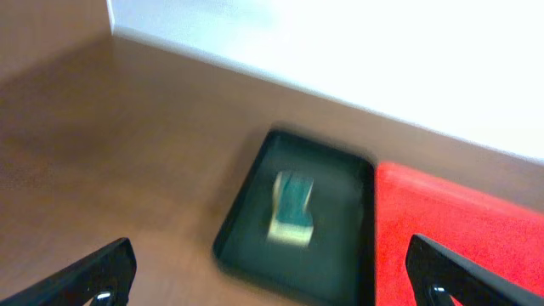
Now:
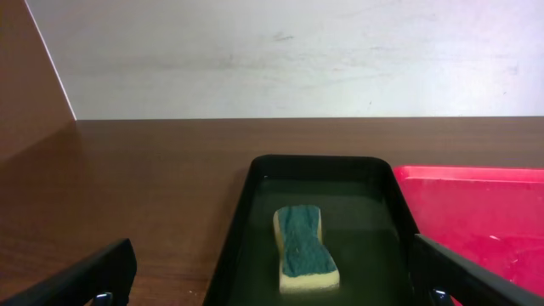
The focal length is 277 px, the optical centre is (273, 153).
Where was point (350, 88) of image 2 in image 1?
[371, 76]
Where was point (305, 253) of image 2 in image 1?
[294, 211]
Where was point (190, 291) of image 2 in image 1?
[207, 213]
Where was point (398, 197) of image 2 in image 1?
[373, 188]
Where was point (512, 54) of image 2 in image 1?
[521, 92]
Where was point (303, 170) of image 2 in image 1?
[308, 143]
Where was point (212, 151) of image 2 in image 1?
[236, 100]
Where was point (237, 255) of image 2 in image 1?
[244, 197]
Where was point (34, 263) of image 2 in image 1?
[92, 160]
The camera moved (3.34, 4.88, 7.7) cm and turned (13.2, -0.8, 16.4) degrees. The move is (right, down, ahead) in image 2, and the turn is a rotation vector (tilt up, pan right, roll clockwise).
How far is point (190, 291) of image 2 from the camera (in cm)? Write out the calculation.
Same point in image 1: (207, 213)
Lens distortion: small
Corrected for the turn = (207, 213) rotated by (-13.2, 0.8, -16.4) degrees = (236, 301)
Shift in x = 236 − 190 = 46 px
Pixels from centre = 236 − 273 = -37 px
Depth = (focal length × move right − pixels from centre × move ahead) / shift = (277 × 3.34 − (-37) × 7.7) / 46 = (925.18 − (-284.9)) / 46 = 1210.08 / 46 = 26.3 cm
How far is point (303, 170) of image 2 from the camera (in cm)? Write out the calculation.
Same point in image 1: (308, 143)
Lens distortion: small
Corrected for the turn = (308, 143) rotated by (-13.2, 0.8, -16.4) degrees = (317, 196)
Shift in y = 196 − 170 = 26 px
Pixels from centre = 196 − 153 = 43 px
Depth = (focal length × move down − pixels from centre × move ahead) / shift = (277 × 4.88 − 43 × 7.7) / 26 = (1351.76 − 331.1) / 26 = 1020.66 / 26 = 39.3 cm
